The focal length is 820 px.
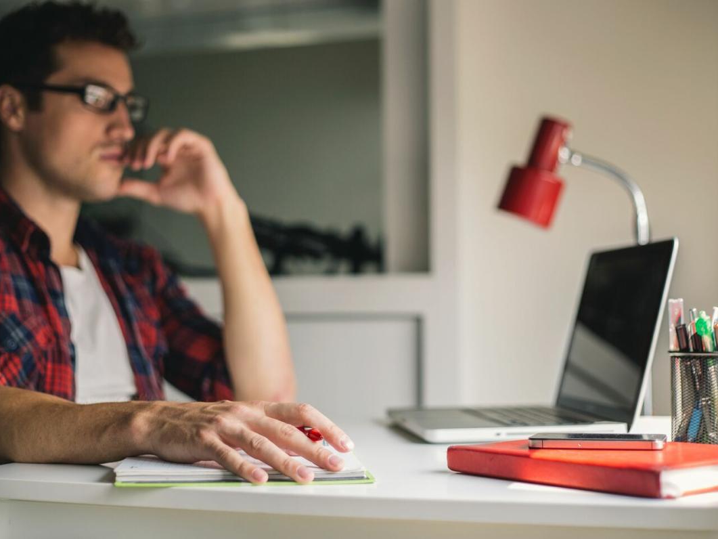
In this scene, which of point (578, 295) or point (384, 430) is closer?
point (384, 430)

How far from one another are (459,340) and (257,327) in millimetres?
487

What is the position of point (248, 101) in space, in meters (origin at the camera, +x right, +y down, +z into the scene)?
(-0.28, -0.42, 2.07)

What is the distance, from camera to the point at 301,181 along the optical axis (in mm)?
2024

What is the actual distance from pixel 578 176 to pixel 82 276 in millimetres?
1086

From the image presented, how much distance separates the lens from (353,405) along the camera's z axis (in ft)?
6.27

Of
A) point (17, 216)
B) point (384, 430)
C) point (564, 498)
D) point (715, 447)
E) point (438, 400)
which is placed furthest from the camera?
point (438, 400)

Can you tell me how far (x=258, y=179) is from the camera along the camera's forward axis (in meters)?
2.05

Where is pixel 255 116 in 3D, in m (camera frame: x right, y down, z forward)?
(-0.26, -0.38, 2.06)

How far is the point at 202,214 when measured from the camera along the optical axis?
1.70m

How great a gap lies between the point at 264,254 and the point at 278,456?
1339mm

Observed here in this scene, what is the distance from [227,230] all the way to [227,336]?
21 cm

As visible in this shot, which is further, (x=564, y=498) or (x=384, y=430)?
(x=384, y=430)

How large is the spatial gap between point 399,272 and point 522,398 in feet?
1.34

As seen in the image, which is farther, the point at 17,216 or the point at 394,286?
the point at 394,286

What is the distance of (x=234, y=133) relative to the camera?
207cm

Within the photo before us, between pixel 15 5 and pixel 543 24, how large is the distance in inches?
54.2

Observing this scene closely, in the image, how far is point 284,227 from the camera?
2.03 m

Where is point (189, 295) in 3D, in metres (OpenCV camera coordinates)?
(-0.41, 0.06, 1.99)

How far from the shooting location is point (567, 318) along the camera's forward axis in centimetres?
184

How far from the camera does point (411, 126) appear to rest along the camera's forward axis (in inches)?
77.4

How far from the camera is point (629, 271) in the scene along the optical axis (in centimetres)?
121

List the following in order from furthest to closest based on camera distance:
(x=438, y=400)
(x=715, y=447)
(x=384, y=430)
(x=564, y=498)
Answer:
(x=438, y=400)
(x=384, y=430)
(x=715, y=447)
(x=564, y=498)
